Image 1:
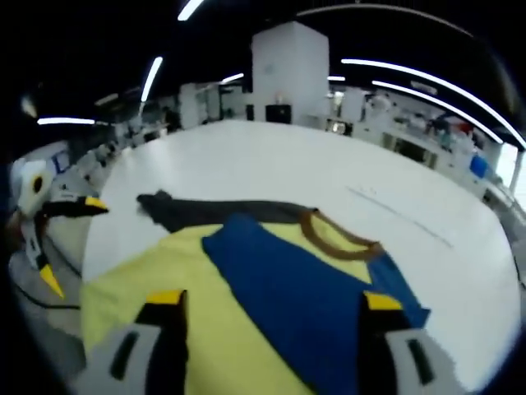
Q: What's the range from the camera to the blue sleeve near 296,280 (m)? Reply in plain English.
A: Roughly 0.2 m from the viewpoint.
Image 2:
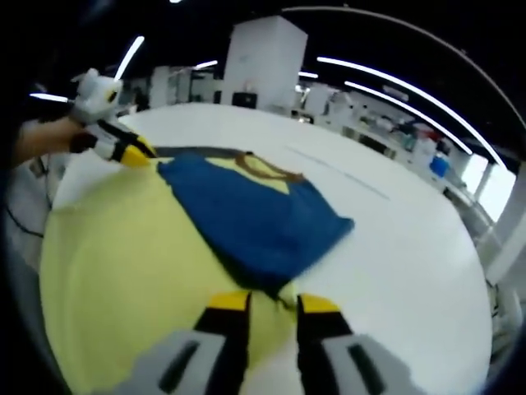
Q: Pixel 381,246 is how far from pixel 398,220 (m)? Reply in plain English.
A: The distance is about 0.1 m.
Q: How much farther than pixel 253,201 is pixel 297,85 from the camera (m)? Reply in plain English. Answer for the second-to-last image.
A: 1.8 m, approximately.
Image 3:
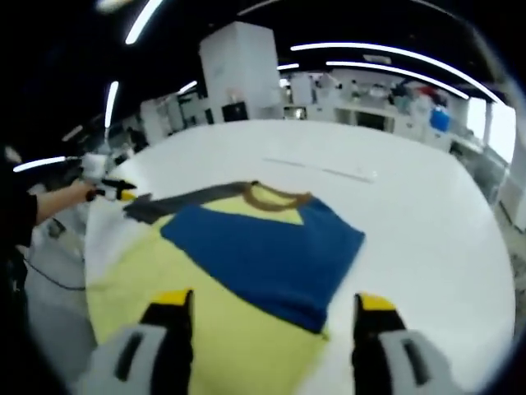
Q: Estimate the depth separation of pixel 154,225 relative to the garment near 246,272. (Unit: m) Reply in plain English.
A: Approximately 0.1 m.
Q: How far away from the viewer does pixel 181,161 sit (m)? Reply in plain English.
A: 0.6 m from the camera.
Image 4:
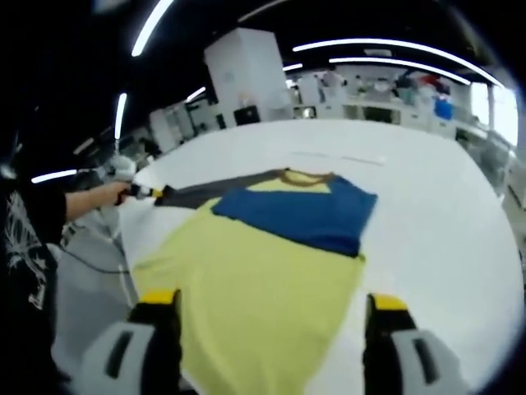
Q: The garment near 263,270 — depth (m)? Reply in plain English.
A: About 0.2 m.
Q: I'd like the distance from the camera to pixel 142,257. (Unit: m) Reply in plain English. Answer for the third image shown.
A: Maybe 0.2 m.
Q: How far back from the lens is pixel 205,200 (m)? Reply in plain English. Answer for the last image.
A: About 0.4 m from the camera.
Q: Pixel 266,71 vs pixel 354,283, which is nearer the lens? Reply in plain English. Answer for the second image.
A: The closer one is pixel 354,283.
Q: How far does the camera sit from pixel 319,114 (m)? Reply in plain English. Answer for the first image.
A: Roughly 2.2 m from the viewpoint.
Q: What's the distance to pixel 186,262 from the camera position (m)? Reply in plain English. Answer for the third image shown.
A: Looks like 0.2 m.
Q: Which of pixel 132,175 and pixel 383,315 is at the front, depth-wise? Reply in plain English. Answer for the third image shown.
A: Going with pixel 383,315.
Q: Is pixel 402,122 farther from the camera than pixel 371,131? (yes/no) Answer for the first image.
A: yes
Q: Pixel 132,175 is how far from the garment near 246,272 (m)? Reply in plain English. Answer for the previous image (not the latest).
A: 0.9 m
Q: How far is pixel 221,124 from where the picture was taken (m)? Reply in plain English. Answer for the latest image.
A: Around 3.2 m.
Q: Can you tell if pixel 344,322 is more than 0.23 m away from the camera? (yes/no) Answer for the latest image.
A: no
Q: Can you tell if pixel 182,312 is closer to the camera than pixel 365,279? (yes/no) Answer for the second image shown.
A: yes
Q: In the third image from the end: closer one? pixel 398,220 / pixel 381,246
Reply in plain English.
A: Pixel 381,246 is closer.
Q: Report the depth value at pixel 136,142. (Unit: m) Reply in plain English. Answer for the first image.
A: Estimated at 3.5 m.
